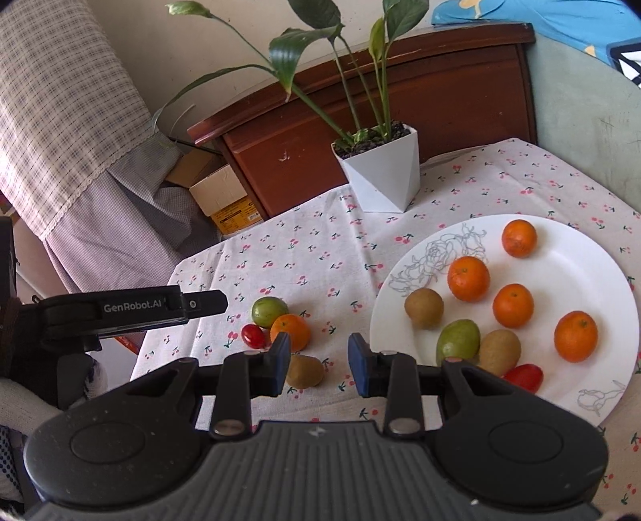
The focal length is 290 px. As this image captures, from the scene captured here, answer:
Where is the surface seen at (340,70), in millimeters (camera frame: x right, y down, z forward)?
(27, -224, 281)

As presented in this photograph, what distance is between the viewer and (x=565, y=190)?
231mm

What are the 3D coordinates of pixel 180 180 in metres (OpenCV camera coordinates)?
(-0.279, -0.182, 0.548)

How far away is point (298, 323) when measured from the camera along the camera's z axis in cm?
23.6

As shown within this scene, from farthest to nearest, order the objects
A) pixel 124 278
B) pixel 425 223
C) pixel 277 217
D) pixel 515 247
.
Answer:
pixel 124 278 → pixel 277 217 → pixel 425 223 → pixel 515 247

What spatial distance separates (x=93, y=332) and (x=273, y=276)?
22.7cm

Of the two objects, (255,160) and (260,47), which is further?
(260,47)

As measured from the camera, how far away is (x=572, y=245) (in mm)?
175

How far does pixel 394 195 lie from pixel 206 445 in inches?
12.14

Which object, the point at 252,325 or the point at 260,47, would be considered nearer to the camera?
the point at 252,325

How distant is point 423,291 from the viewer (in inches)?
7.87

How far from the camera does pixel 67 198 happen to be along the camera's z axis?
0.396m

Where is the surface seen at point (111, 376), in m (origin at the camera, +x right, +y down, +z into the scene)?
(-0.345, 0.180, 0.393)

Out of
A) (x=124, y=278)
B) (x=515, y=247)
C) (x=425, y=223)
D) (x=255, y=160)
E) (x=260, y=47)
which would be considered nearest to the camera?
(x=515, y=247)

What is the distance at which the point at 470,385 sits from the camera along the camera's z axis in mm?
74

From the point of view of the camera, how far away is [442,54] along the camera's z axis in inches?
10.91

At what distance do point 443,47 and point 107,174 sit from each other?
0.566 metres

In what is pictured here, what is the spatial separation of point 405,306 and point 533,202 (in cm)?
19.1

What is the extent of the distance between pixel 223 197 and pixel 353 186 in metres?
0.312

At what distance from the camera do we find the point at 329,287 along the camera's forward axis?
0.926 ft

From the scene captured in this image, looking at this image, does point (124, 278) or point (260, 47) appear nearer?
point (124, 278)

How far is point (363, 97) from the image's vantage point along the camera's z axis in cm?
32.2

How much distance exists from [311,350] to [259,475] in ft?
0.645
